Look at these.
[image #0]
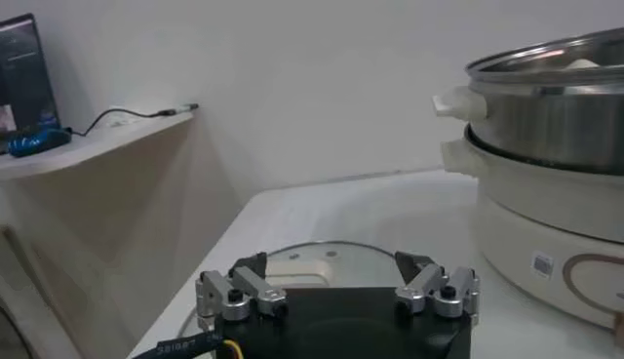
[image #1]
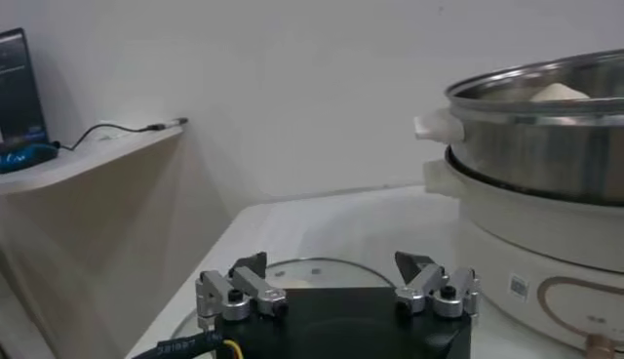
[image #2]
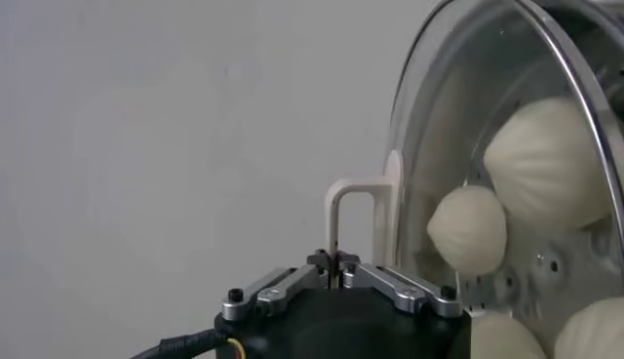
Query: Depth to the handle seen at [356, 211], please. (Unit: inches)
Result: That's 20.4 inches.
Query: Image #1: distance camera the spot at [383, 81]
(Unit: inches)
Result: 24.2 inches from the camera.
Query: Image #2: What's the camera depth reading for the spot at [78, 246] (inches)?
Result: Roughly 21.6 inches from the viewpoint.
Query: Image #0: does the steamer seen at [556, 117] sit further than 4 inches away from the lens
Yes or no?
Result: Yes.
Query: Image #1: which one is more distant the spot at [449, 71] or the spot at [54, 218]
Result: The spot at [54, 218] is further.
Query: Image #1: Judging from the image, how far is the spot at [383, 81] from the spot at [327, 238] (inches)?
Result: Looks like 12.5 inches.
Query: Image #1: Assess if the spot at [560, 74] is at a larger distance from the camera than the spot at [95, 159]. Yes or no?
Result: No.
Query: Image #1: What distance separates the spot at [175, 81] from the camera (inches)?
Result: It's 26.6 inches away.
